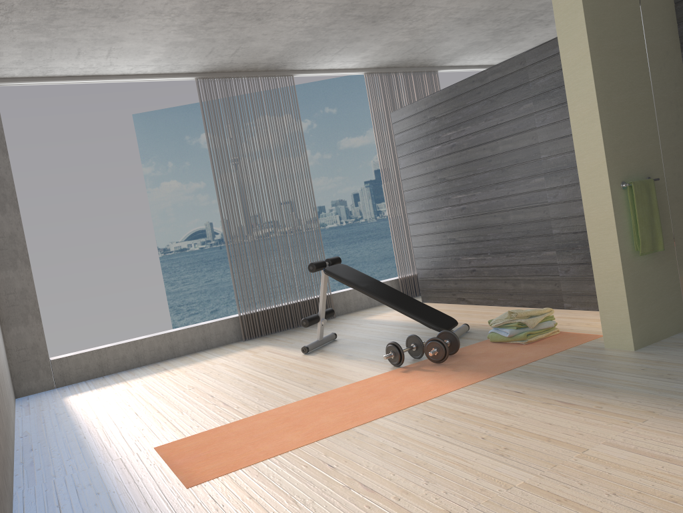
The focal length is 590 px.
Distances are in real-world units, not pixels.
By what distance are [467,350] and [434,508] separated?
218 cm

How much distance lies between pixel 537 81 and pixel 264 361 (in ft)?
10.5

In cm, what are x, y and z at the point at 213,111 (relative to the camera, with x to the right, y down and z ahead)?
(-131, -149, 607)

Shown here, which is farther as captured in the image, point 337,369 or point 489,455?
point 337,369

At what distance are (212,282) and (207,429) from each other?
33537mm

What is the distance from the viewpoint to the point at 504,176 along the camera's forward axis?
5.25 m

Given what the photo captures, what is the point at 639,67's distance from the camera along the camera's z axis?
3.55 metres

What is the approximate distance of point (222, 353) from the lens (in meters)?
5.64

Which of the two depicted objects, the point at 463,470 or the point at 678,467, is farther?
the point at 463,470

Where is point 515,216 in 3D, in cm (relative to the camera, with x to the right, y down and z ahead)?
(154, -36, 522)

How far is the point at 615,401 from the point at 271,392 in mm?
2111

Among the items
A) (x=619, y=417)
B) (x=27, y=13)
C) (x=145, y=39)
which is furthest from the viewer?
(x=145, y=39)

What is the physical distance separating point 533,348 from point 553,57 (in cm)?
229

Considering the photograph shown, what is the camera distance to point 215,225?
35922mm

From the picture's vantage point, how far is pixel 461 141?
565 centimetres

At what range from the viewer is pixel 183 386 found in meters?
4.54

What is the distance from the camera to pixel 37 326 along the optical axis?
17.4 ft

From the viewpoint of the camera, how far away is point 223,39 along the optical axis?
5.12 m

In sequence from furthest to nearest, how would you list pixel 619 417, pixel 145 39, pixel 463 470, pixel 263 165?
pixel 263 165 → pixel 145 39 → pixel 619 417 → pixel 463 470

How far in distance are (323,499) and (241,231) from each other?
4.22 meters

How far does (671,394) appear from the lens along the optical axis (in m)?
2.67

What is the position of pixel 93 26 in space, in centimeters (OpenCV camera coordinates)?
(-183, -170, 437)

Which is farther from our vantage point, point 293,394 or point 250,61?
point 250,61
